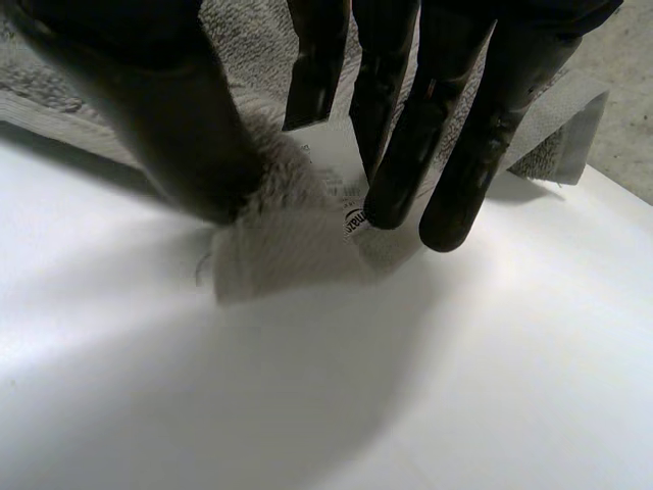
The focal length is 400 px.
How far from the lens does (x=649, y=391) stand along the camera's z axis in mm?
168

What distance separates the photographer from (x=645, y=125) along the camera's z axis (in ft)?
1.554

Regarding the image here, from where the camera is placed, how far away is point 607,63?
19.11 inches

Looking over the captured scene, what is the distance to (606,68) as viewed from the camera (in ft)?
1.599

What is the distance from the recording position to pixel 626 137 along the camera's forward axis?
1.599 ft

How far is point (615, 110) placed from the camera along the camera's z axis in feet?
1.604

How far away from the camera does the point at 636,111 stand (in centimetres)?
47.6
